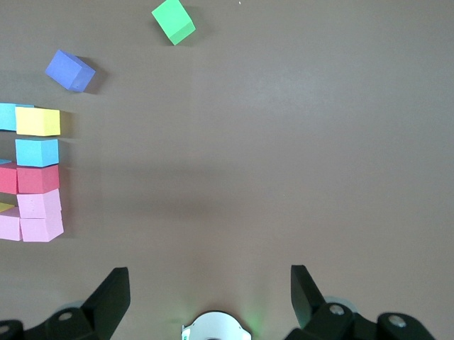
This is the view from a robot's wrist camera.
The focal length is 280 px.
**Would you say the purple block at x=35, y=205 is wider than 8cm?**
Nope

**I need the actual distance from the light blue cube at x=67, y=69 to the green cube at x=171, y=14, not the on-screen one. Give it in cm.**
25.2

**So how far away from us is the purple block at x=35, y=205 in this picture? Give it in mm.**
644

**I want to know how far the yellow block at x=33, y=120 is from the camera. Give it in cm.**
60.2

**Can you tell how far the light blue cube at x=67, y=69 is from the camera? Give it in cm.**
58.3

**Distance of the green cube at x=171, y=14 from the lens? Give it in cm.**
55.6

